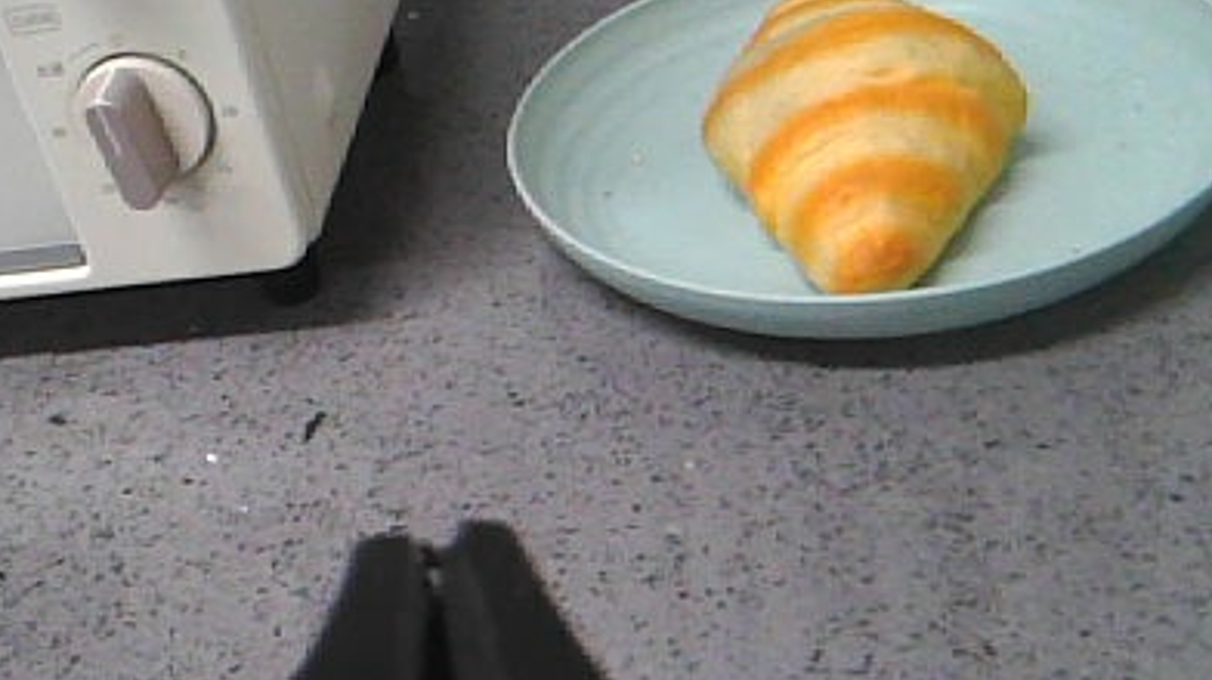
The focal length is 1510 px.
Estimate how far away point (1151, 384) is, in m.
0.336
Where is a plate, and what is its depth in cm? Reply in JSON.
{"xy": [1145, 72], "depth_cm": 42.9}
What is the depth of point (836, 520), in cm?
32.3
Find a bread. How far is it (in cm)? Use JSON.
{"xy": [861, 119], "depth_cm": 38.2}
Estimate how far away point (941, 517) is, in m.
0.317
